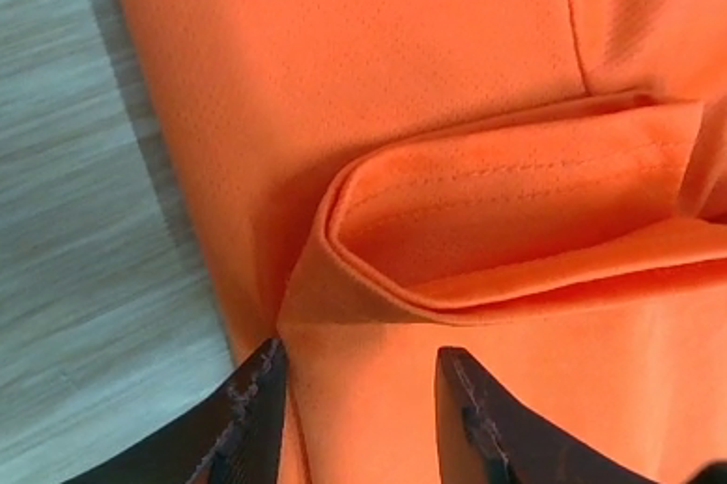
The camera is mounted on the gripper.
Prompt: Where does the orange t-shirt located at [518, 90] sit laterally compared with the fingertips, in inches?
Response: Right by 1.4 in

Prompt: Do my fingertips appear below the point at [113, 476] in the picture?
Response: No

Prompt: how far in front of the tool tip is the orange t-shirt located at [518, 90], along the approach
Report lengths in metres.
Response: Roughly 0.053 m

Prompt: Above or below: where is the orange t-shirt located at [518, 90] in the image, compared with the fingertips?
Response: Above

